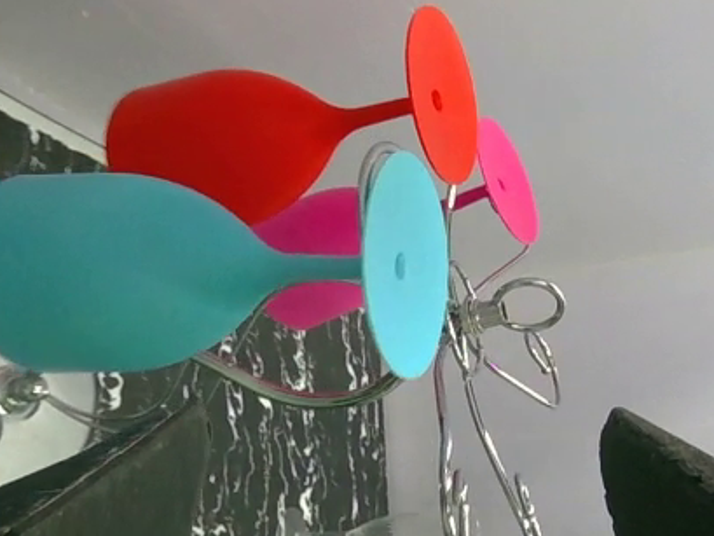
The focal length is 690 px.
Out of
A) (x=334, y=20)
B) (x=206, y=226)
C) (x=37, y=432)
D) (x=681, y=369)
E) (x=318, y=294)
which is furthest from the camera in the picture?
(x=681, y=369)

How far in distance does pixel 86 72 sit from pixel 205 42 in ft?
0.31

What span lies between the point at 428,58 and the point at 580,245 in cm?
69.3

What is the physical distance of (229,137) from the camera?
13.10 inches

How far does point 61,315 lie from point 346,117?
151 millimetres

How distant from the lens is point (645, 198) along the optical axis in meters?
0.79

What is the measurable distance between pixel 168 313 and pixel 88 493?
15.1cm

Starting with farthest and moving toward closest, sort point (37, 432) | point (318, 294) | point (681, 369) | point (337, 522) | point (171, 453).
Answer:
point (681, 369) → point (337, 522) → point (37, 432) → point (318, 294) → point (171, 453)

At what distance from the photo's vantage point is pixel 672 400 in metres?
0.88

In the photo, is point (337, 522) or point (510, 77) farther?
point (337, 522)

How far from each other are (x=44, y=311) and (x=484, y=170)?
0.747 ft

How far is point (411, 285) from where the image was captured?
234mm

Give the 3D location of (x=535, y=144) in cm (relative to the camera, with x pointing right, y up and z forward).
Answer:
(17.5, 12.1, 67.1)

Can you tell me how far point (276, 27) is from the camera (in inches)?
19.66

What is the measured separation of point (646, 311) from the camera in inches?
36.99

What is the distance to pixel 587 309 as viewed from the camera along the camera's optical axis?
0.98 m

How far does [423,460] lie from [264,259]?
32.89 inches

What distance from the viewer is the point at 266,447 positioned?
0.72 meters

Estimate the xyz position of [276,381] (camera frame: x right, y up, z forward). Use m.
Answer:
(-0.088, -0.127, 0.763)

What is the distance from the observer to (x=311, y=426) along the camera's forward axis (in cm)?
81.4

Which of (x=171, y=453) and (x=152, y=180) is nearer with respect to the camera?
(x=171, y=453)

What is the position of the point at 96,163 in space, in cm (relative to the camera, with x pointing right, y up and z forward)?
(-21.1, 8.4, 58.3)

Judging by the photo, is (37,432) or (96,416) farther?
(96,416)
